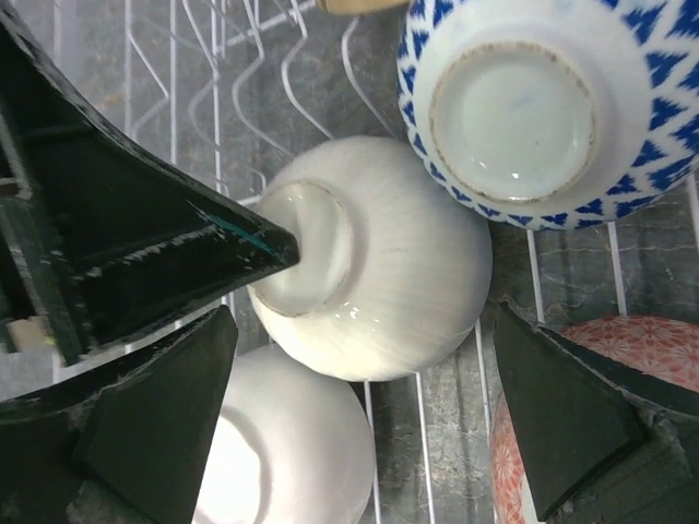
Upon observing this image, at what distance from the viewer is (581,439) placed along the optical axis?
0.289ft

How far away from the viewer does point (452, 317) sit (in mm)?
184

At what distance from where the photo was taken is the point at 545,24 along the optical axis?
119 millimetres

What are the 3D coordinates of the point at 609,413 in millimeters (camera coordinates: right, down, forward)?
(44, 26, 78)

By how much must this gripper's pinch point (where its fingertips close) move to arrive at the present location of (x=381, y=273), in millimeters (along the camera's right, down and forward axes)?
(8, -13, 26)

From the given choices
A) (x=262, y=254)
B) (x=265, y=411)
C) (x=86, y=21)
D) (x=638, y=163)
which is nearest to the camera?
(x=638, y=163)

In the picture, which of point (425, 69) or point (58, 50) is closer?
point (425, 69)

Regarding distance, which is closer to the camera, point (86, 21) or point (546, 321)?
point (546, 321)

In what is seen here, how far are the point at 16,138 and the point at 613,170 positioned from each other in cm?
15.5

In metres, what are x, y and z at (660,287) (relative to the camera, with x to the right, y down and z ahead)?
(0.131, 0.011, 0.193)

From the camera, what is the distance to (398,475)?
9.91 inches

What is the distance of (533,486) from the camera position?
0.376 feet

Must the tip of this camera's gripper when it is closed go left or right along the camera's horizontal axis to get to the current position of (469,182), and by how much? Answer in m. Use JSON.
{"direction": "right", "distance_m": 0.032}

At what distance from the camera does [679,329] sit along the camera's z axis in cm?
15.9

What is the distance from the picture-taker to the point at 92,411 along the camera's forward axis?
0.245 ft

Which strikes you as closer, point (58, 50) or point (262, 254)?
point (262, 254)

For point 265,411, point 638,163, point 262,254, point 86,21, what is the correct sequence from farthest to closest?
point 86,21 → point 265,411 → point 262,254 → point 638,163

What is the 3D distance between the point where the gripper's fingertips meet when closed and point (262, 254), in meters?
0.049

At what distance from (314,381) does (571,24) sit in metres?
0.175

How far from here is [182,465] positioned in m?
0.110

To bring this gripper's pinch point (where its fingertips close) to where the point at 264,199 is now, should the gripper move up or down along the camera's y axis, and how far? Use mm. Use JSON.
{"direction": "up", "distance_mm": 43}

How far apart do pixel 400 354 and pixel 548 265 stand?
0.291 feet

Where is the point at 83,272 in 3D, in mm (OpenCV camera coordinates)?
(-77, 3, 139)

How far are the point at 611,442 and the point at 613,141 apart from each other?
0.264ft

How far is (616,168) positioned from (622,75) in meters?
0.025

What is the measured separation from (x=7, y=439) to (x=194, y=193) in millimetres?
109

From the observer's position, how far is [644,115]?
11.7 cm
